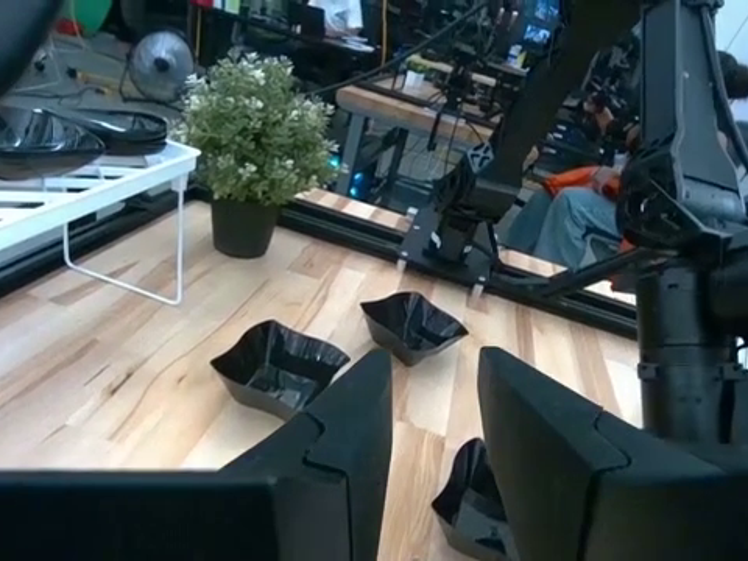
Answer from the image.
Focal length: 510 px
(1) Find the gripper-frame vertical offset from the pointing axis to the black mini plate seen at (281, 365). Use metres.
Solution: down by 0.159 m
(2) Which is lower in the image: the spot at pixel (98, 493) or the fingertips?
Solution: the spot at pixel (98, 493)
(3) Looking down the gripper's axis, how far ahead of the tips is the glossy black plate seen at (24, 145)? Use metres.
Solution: 0.230 m
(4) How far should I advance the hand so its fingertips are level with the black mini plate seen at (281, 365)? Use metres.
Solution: 0.292 m
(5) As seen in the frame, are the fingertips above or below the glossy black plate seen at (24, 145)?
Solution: below
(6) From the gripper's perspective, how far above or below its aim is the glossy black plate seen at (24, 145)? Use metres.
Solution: up by 0.031 m
